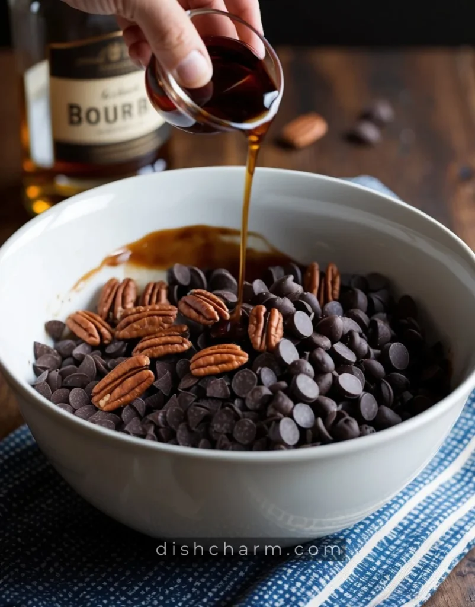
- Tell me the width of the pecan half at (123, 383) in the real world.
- 1.6 centimetres
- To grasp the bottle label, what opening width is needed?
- 7.3 centimetres
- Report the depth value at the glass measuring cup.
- 53.5 centimetres
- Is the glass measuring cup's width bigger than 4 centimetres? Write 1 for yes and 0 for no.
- 1
